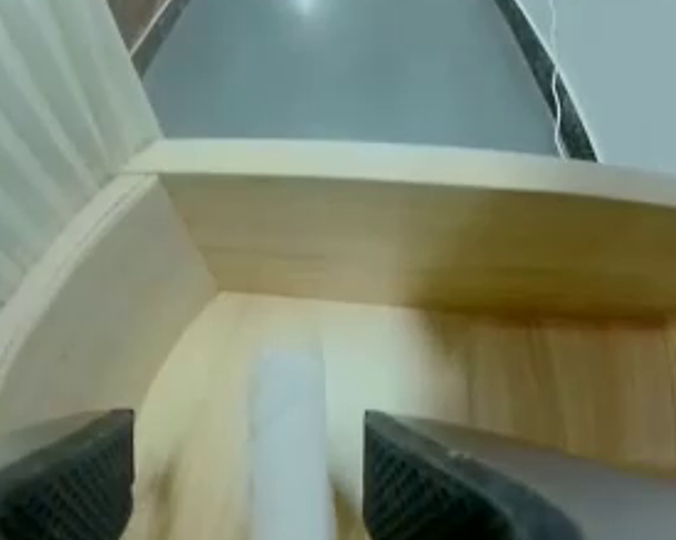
(1) Checking: how far is the point at column 428, row 267 from my camera right now, in cm?
Solution: About 15.6 cm
(2) How far is the point at column 534, row 289 from me, looking through this camera, in cm?
Solution: About 16.6 cm
(3) Tell me the distance from the viewpoint to the point at column 33, row 457. Answer in cm.
Solution: About 5.2 cm
